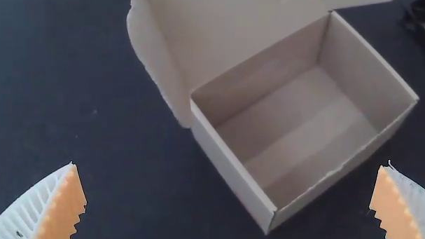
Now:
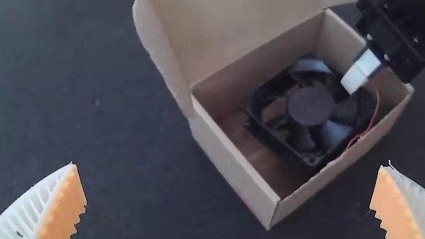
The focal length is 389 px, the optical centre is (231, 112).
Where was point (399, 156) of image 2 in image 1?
[400, 160]
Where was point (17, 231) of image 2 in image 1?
on the gripper
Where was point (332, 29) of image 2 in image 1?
[338, 33]
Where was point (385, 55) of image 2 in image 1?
moved
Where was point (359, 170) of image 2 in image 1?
[359, 177]
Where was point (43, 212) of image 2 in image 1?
on the gripper
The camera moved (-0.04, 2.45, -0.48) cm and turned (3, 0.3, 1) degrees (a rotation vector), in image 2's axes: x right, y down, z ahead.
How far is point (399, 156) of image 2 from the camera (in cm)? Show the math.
Same point in image 1: (400, 160)
Lens distortion: too large to triangulate
Depth by eye ~ 39.2 cm
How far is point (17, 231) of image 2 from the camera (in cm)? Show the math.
Same point in image 1: it moves with the camera, so can't triangulate
Depth by eye ~ 8.7 cm
